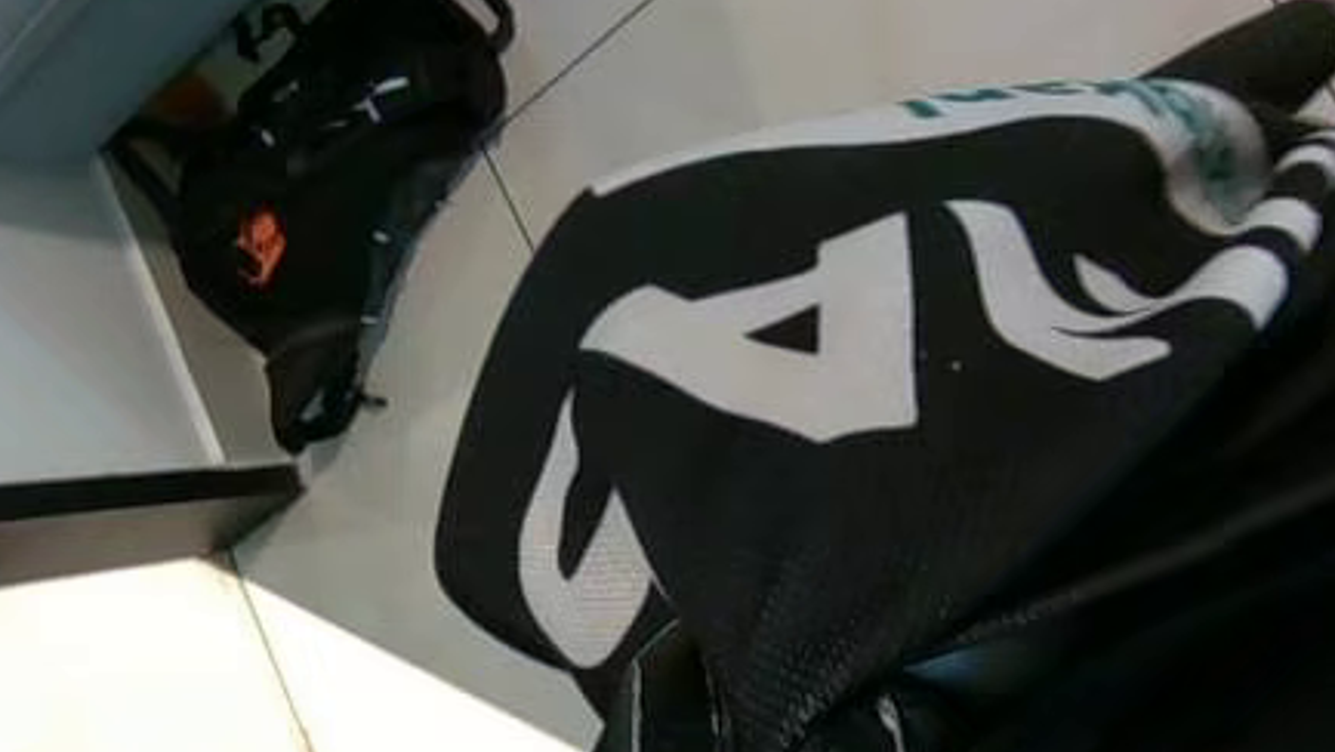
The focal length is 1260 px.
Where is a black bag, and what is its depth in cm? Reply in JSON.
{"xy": [374, 78], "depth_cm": 101.8}
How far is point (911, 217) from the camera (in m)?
0.150
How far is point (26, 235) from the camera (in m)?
1.045
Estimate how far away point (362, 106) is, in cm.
101.7
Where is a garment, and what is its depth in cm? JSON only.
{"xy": [1052, 396], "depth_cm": 10.9}
